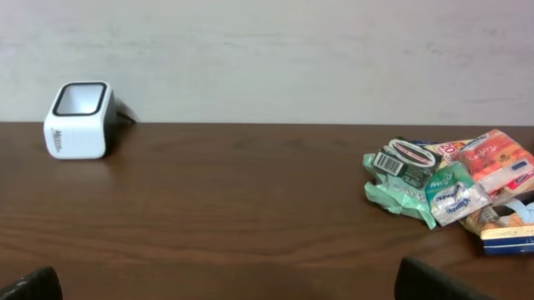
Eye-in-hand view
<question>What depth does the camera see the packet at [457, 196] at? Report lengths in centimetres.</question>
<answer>35.4 cm.</answer>
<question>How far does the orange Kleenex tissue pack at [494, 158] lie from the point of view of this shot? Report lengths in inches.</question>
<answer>14.3 in.</answer>
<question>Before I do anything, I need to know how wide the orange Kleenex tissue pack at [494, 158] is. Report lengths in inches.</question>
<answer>2.4 in.</answer>
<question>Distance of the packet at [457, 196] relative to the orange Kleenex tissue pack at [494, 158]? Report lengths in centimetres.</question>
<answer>6.4 cm.</answer>
